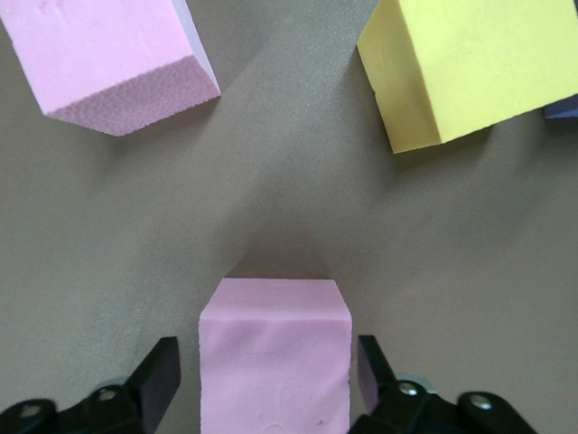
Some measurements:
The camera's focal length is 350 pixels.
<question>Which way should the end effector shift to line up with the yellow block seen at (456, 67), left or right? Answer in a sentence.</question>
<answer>To line up with the yellow block seen at (456, 67), the gripper must shift right.</answer>
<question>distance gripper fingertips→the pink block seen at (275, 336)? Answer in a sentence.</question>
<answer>The separation between the fingertips and the pink block seen at (275, 336) measures 2.8 cm.</answer>
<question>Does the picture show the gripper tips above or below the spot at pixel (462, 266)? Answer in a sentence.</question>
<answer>In the picture, the gripper tips are below the spot at pixel (462, 266).</answer>
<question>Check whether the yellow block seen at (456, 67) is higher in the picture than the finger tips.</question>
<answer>Yes.</answer>
